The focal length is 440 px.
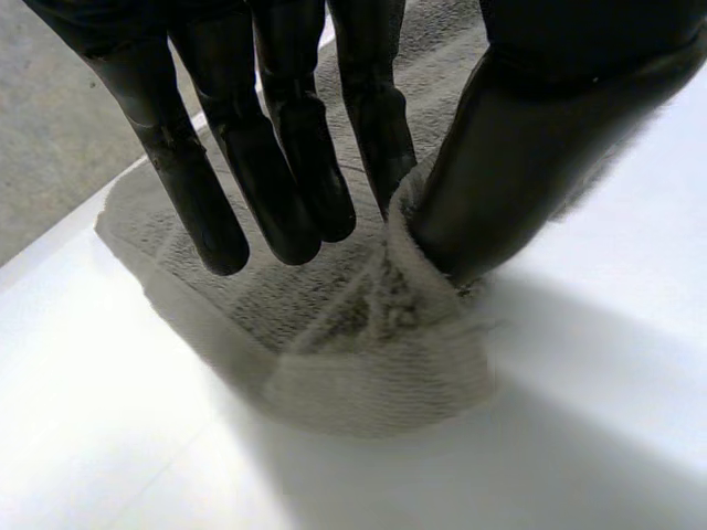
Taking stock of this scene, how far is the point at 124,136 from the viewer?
57.5cm

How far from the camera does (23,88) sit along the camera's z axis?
1.654 feet

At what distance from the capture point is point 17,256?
52.8 cm

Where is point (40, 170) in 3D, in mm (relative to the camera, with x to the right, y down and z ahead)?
(-390, -122, 533)

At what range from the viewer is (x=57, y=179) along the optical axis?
21.46 inches

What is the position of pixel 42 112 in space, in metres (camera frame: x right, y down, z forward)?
(-0.377, -0.190, 0.519)

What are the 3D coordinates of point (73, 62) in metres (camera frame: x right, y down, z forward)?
(-0.343, -0.252, 0.524)

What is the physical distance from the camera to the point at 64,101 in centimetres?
52.9

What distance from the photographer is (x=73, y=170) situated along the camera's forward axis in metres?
0.552

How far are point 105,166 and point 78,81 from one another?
0.105 meters

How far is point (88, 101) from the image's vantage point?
0.542 metres

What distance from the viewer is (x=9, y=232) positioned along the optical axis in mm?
530

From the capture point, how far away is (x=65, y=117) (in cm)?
53.3
